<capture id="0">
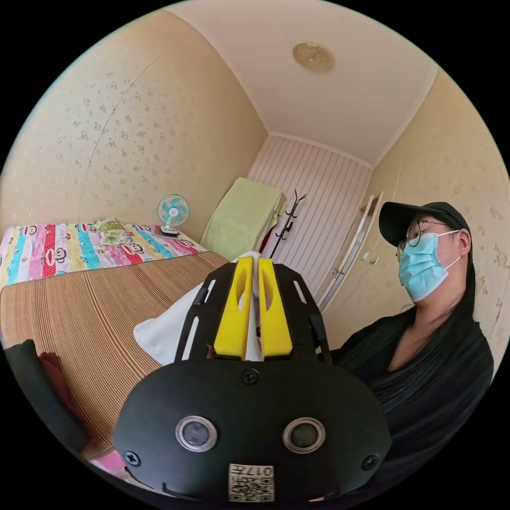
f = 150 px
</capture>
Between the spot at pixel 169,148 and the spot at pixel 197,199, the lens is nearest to the spot at pixel 169,148.
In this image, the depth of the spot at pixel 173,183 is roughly 1.96 metres.
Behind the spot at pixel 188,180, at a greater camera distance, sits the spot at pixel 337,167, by 0.65 metres.
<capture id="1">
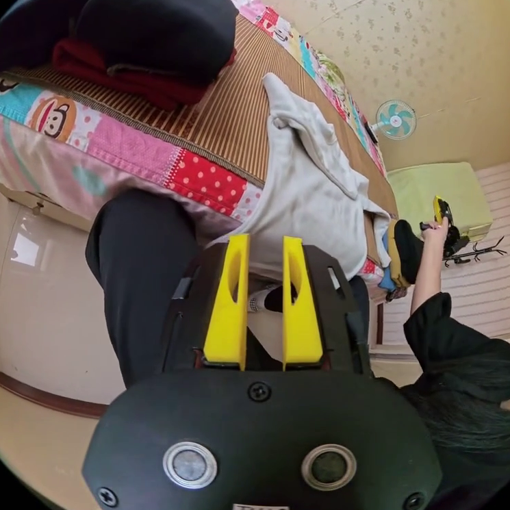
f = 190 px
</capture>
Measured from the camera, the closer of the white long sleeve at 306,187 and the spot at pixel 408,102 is the white long sleeve at 306,187.
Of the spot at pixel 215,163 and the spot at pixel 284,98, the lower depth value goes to the spot at pixel 215,163.
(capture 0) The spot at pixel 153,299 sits 0.81 metres from the camera.
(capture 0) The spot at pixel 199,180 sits 2.36 metres from the camera.
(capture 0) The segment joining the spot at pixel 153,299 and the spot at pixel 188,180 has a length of 2.18 metres.
